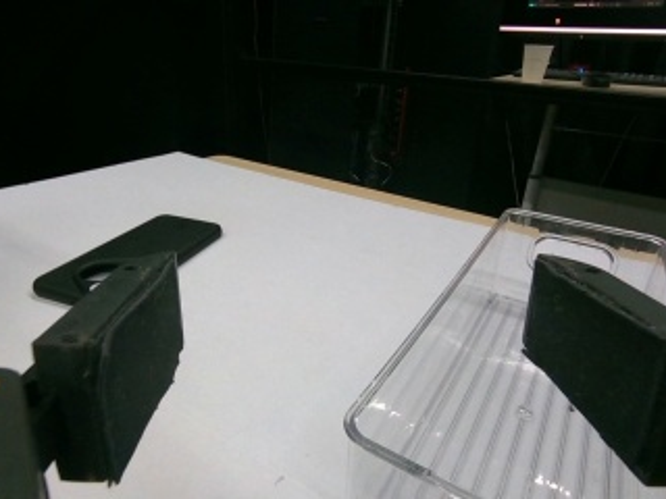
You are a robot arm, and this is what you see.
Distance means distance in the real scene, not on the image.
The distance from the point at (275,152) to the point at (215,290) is 155.9 cm.
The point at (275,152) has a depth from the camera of 184.7 cm.
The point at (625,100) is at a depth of 97.6 cm.
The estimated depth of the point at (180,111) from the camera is 142.5 cm.
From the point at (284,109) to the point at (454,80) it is 81.2 cm.
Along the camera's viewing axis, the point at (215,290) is 35.5 cm out.
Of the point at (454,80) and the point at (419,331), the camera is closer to the point at (419,331).
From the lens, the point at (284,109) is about 176.0 cm away.
